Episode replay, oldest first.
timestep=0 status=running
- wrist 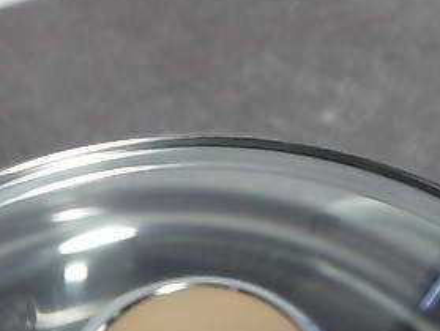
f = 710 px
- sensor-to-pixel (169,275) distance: 7 inches
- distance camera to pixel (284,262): 7 inches
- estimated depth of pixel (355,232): 7 inches
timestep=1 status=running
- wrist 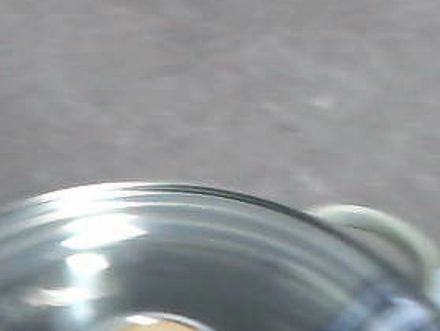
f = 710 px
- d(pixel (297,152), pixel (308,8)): 7 inches
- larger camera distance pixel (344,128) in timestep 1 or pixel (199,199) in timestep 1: Pixel (344,128) in timestep 1
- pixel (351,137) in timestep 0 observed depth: 20 inches
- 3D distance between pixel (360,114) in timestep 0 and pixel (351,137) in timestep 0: 1 inch
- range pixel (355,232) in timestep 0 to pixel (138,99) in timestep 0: 15 inches
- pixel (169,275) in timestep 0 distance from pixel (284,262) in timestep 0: 1 inch
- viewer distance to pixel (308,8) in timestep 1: 25 inches
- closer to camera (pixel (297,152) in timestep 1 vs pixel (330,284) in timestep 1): Pixel (330,284) in timestep 1
